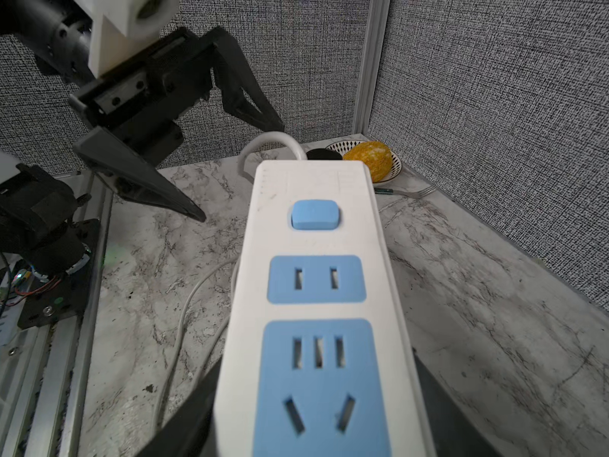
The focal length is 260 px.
- Work out how far pixel (192, 350) is from the camera's viewpoint. Give it in mm. Roughly is fine.
- Approx. 358 mm
- Pixel (137, 374) — depth? Give it in mm. Roughly is fine.
- Approx. 337 mm
- I'd like to know the distance between pixel (192, 350) and pixel (504, 126). Give it in mm. Roughly is fine.
- Approx. 654 mm
